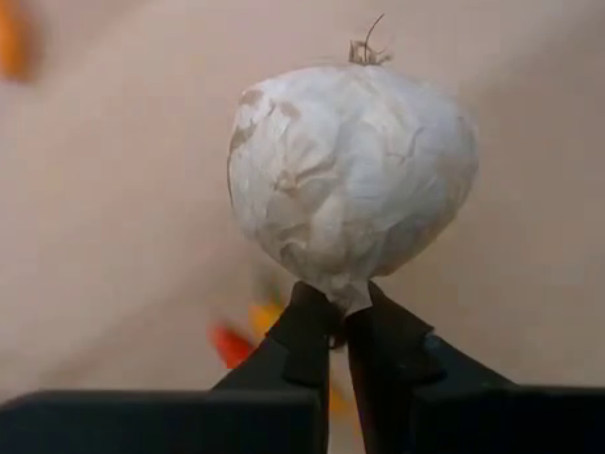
Please tell me the depth of the surface at (175, 310) as seen from the camera. (in centimeters) Just the number.
15.8

How far from the camera would you say the surface at (204, 264) is? (in centimeters) Just the number.
15.5

is the camera less than 30 centimeters away from the surface at (205, 97)
yes

What's the camera's distance to the surface at (75, 84)? (in centimeters) Just the number.
14.9

Work out how far the surface at (541, 357) is from the camera's viewpoint. (in centimeters) Just the number.
15.5

How much distance separates the camera from the surface at (588, 364)? (in centimeters) Just the number.
15.5

The surface at (492, 16) is how far from the camera? (in centimeters) Just the number.
14.2

